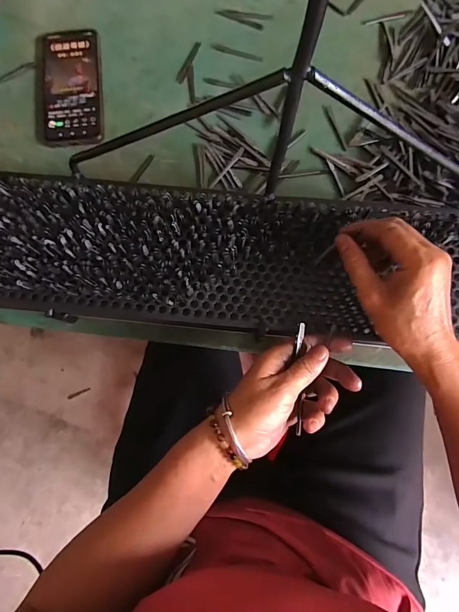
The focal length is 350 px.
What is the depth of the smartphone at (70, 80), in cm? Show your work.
Edges: (65, 30), (69, 145)
True size across the view ≈ 14.9 cm
Apparent size = √((69 − 65)² + (145 − 30)²) = 115 px
Depth = focal length × true size ÷ apparent size = 350 × 14.9 ÷ 115 = 45.3 cm
